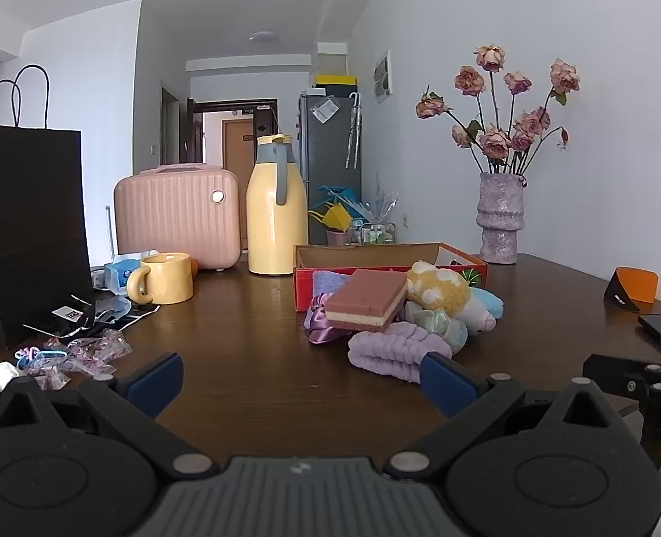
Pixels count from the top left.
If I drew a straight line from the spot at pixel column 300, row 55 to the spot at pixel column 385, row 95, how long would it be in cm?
247
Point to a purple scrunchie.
column 323, row 326
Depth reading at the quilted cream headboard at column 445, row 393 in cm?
not in view
